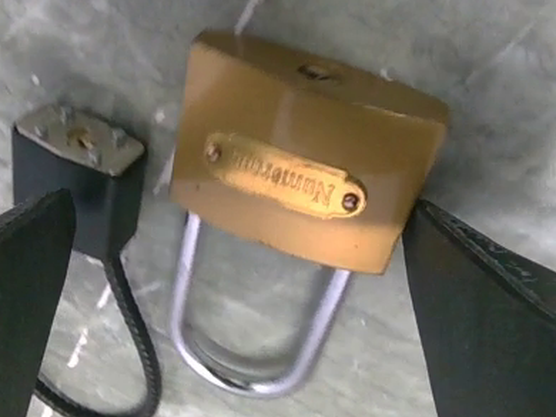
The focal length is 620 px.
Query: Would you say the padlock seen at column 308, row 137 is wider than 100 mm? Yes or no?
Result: no
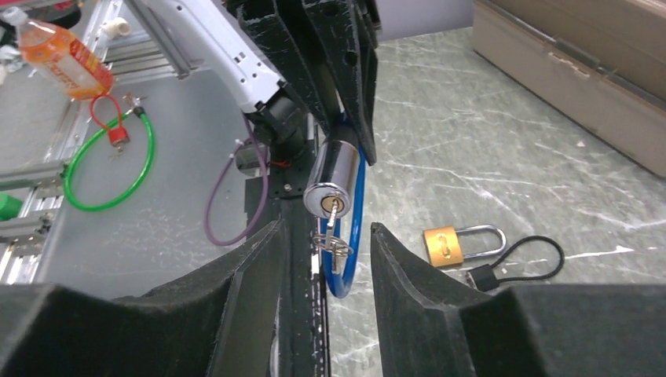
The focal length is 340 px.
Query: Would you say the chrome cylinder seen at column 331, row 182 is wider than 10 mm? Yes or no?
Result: yes
